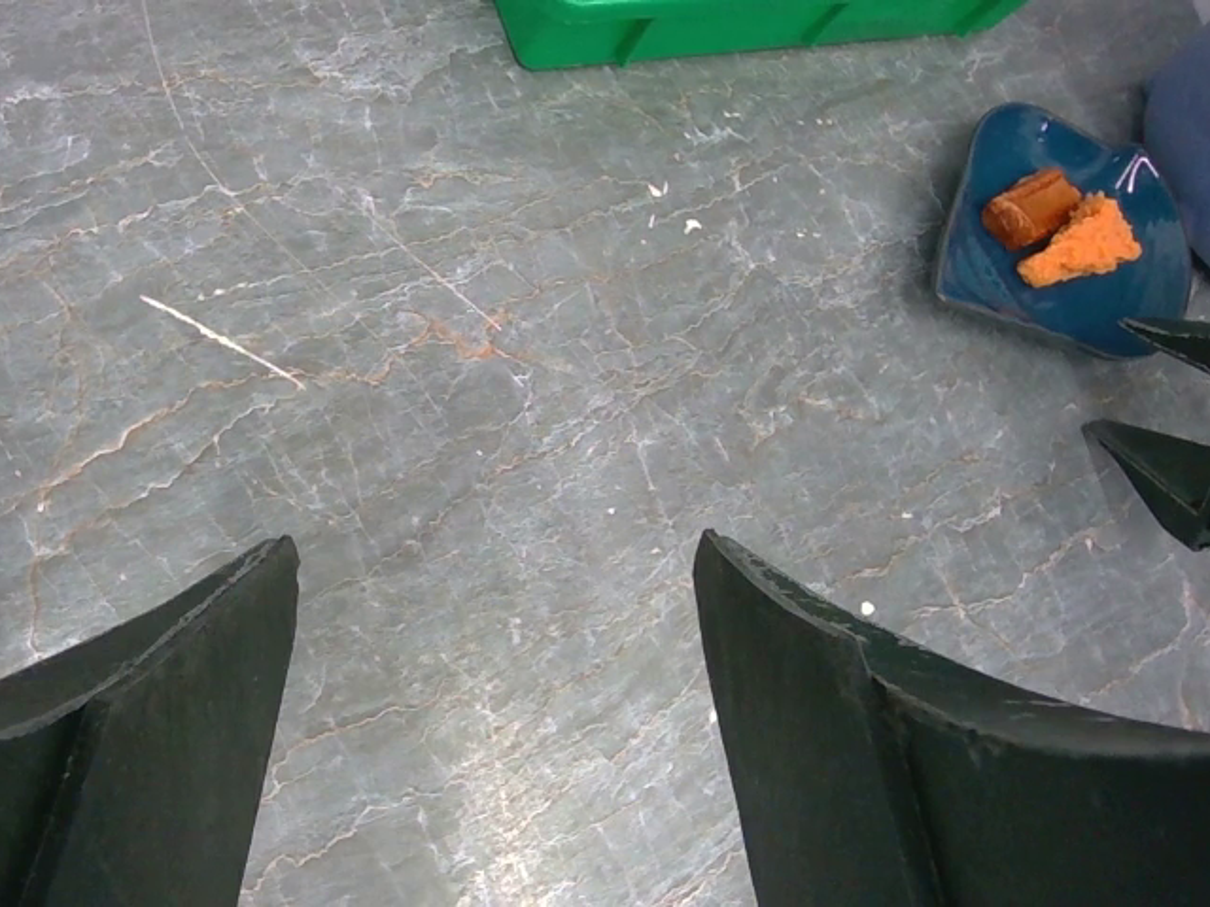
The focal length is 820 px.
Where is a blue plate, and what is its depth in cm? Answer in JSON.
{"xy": [1027, 140], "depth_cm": 46.1}
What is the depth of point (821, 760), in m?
0.093
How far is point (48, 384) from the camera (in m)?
0.293
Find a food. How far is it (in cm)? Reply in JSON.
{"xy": [1093, 244], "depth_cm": 44.2}
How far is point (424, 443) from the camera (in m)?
0.333
